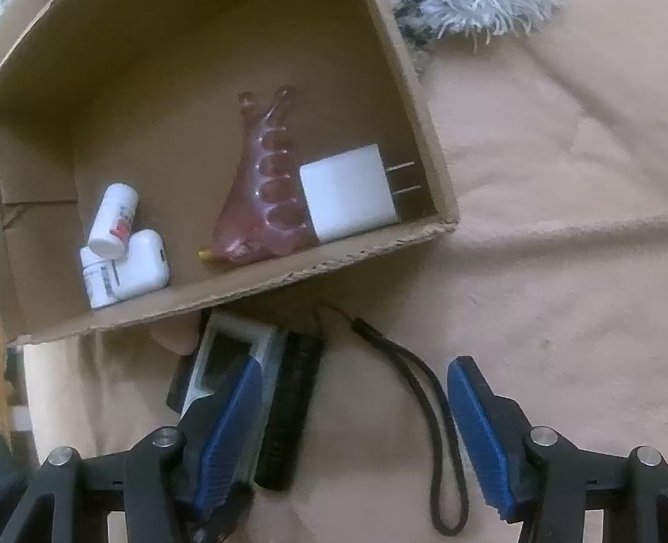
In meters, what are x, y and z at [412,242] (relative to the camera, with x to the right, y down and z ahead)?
(0.023, -0.008, 0.107)

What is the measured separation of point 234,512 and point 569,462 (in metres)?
0.180

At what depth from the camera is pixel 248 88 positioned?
213 millimetres

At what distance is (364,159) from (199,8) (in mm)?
160

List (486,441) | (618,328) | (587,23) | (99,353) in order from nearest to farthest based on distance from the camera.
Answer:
(486,441)
(618,328)
(587,23)
(99,353)

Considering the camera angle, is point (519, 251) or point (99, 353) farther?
point (99, 353)

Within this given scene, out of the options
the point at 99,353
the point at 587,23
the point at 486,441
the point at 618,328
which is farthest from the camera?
the point at 99,353

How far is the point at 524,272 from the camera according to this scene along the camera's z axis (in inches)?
6.41

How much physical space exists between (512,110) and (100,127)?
30.4 cm

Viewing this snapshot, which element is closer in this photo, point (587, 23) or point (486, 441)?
point (486, 441)

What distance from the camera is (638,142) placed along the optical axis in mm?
148

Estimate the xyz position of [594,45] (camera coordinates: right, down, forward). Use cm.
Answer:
(16.1, -14.3, 16.4)

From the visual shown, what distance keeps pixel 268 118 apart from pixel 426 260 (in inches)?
4.89

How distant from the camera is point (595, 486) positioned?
0.174ft

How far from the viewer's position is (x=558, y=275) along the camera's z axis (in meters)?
0.156

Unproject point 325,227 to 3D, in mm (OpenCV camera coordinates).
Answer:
(-4, -22, 188)

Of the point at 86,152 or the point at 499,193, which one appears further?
the point at 86,152

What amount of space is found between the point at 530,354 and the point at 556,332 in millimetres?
16

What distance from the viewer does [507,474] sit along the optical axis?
0.061m

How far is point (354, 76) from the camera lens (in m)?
0.193

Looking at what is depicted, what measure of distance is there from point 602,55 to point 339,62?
0.167 m

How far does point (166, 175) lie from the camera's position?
0.239 meters

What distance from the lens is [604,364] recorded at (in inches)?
5.44
